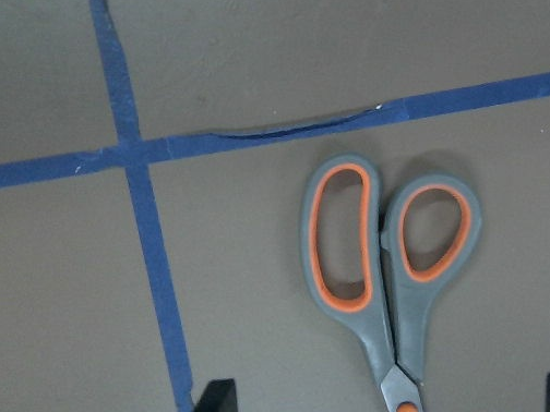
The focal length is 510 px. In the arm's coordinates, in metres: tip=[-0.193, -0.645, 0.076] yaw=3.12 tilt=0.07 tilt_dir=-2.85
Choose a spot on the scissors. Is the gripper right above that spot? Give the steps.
Scissors: pixel (395, 365)
Spot straight below the gripper: (369, 326)
Offset right in the picture ~ 0.011 m
Offset up in the picture ~ -0.019 m
Picture right, in the arm's axes = (cos(yaw), sin(yaw)) = (cos(3.12), sin(3.12)) = (-1.000, 0.022)
Picture up, in the arm's axes = (-sin(yaw), cos(yaw)) = (-0.022, -1.000)
Move = offset right * picture right + offset up * picture up = 0.011 * (-1.000, 0.022) + (-0.019) * (-0.022, -1.000) = (-0.011, 0.019) m
New position = tip + move = (-0.193, -0.645) + (-0.011, 0.019) = (-0.204, -0.626) m
Length of the move = sqrt((-0.011)**2 + 0.019**2) = 0.022 m
Lined up (within 0.02 m)? 0.022 >= 0.02, so no
